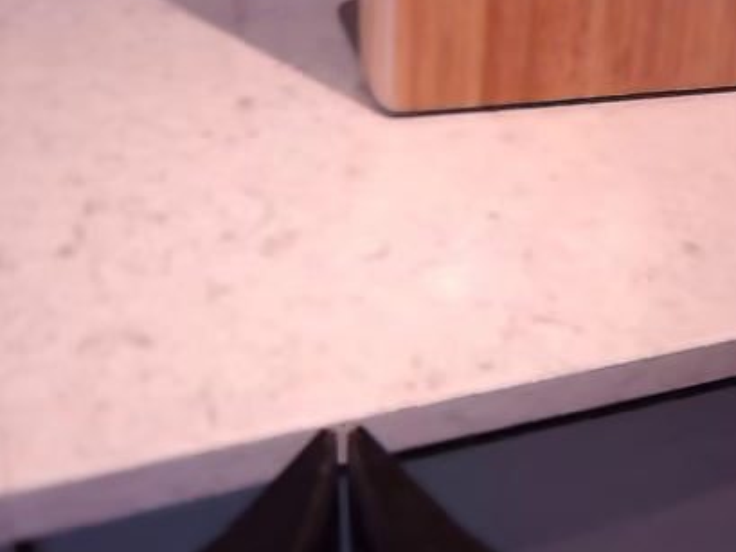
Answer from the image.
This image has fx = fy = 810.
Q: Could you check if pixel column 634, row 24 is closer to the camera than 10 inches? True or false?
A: false
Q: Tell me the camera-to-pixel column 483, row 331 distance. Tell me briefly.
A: About 8.7 inches.
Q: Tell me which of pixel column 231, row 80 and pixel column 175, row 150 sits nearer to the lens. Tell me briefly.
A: Pixel column 175, row 150 is closer to the camera.
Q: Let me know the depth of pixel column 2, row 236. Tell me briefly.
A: Somewhere near 9.0 inches.
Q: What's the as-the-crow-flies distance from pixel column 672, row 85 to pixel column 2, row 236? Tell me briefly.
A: It comes to 11.0 inches.
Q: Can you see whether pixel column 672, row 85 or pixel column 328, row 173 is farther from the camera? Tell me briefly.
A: Looks like pixel column 672, row 85.
